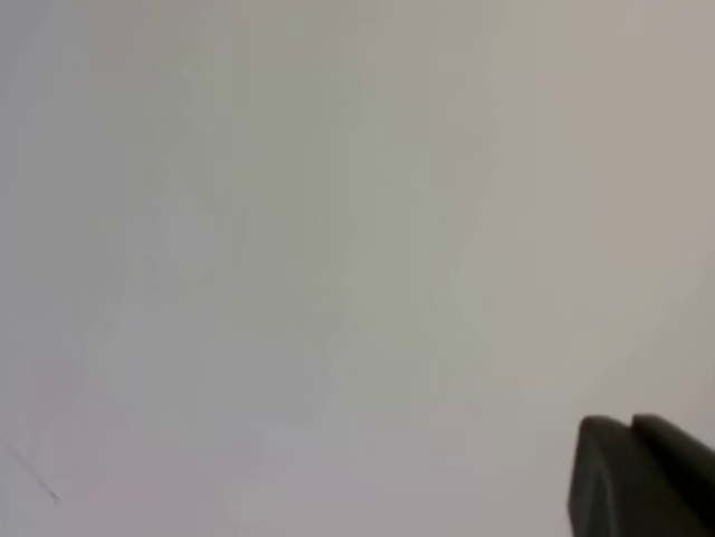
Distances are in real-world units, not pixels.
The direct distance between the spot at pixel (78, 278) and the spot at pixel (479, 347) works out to 34.7cm.
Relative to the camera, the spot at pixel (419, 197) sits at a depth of 55.8cm.
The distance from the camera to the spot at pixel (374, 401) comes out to 61.5cm.
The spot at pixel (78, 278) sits 56.5cm from the camera.
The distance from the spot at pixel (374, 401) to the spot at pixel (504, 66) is 30.2cm.
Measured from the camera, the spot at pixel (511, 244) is 57.4cm away.
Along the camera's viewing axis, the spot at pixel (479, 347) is 60.3cm out.
